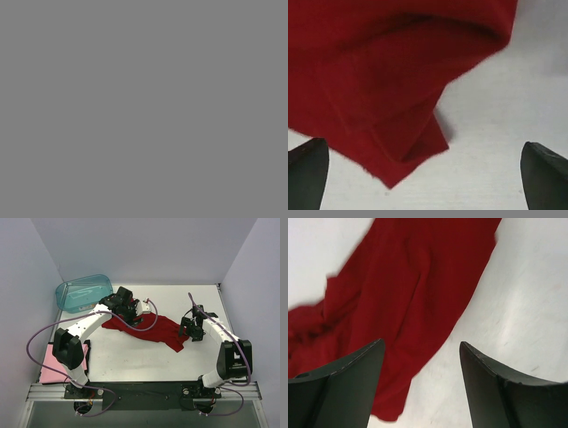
Between the spot at <325, 144> and the spot at <412, 133>, the more distant from the lens is the spot at <412, 133>.
Seen from the camera, the red shirt @ <339, 8> lies at a depth of 17.0 cm.
Checking the spot at <298, 167> against the spot at <369, 110>, the farther from the camera turns out to be the spot at <369, 110>.
Ranking the spot at <288, 119> and the spot at <360, 48> by depth, the farther comes out as the spot at <288, 119>.
Looking through the camera, the spot at <444, 58> is about 16.8 cm away.
